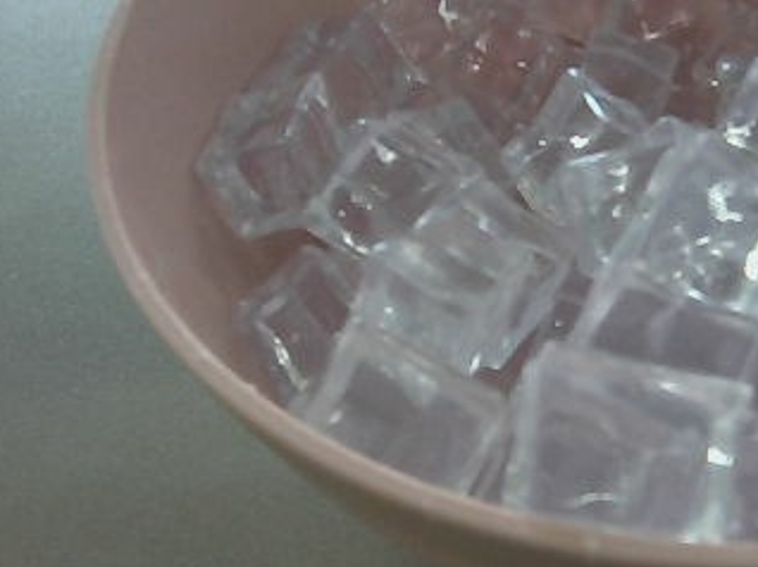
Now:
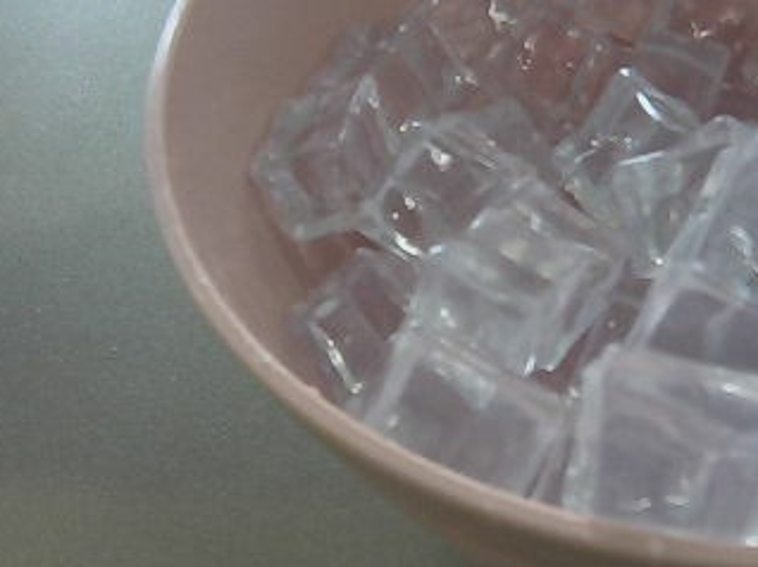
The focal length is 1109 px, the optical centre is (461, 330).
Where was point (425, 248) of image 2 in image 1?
[370, 246]
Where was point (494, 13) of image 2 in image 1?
[444, 11]
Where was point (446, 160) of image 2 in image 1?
[393, 158]
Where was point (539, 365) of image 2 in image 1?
[485, 364]
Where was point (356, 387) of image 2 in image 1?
[302, 384]
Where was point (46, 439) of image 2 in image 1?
out of view
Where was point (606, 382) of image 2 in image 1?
[543, 380]
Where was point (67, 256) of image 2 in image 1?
[15, 252]
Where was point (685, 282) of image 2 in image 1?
[627, 281]
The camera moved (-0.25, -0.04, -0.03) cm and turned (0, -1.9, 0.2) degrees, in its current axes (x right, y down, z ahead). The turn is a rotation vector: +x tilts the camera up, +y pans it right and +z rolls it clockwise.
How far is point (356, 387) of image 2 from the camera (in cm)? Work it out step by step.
Same point in image 1: (302, 384)
Lens distortion: small
Without the rotation = (302, 384) rotated by (0, 1.9, -0.2) degrees = (340, 384)
Disparity in x = 340 - 356 = -16 px
Pixels from centre = 340 - 461 = -121 px
Depth = (focal length * move right - pixels from centre * move ahead) / disparity = (1109 * (-0.25) - (-121) * (-0.03)) / (-16) = (-277.25 - 3.63) / (-16) = -280.88 / (-16) = 17.6 cm
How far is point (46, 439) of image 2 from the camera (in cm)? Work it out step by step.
Same point in image 1: out of view, so can't triangulate
Depth by eye ≈ 26.7 cm
